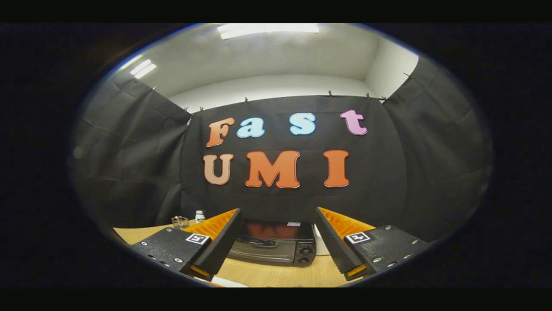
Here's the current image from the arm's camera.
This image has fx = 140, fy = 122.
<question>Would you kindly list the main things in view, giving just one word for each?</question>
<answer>Gripper, letters, curtain, table, oven, bottle, light, ceiling, clips</answer>
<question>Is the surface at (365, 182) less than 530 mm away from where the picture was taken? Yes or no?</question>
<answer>No.</answer>
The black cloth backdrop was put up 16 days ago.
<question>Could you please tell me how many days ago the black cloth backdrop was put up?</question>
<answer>The black cloth backdrop was put up 16 days ago.</answer>
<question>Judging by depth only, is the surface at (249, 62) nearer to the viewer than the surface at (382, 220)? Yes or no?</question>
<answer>No.</answer>
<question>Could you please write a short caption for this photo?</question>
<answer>Colourful letters spelling "Fast UMI" hang on a black cloth above a table, seen between the fingers of a gripper.</answer>
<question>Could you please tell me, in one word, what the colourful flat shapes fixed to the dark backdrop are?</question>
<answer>Letters</answer>
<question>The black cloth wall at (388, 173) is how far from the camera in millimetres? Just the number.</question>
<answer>774</answer>
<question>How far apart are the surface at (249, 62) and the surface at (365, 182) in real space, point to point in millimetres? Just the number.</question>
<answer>2426</answer>
